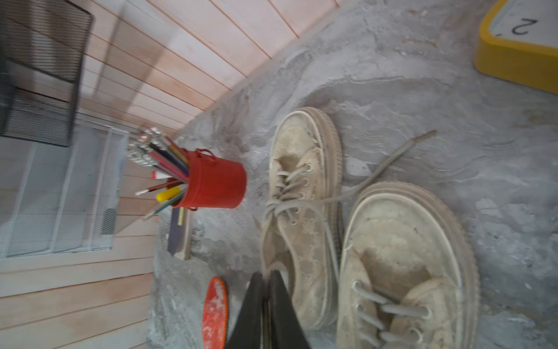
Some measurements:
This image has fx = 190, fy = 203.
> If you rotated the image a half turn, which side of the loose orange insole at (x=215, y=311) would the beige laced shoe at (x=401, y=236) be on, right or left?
Left.
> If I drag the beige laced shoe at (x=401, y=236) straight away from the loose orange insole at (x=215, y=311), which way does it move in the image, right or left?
Right.
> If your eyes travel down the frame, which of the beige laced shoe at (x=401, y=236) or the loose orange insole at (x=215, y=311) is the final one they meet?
The loose orange insole.
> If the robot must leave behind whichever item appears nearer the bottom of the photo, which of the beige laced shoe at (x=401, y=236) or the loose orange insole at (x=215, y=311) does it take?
The beige laced shoe.
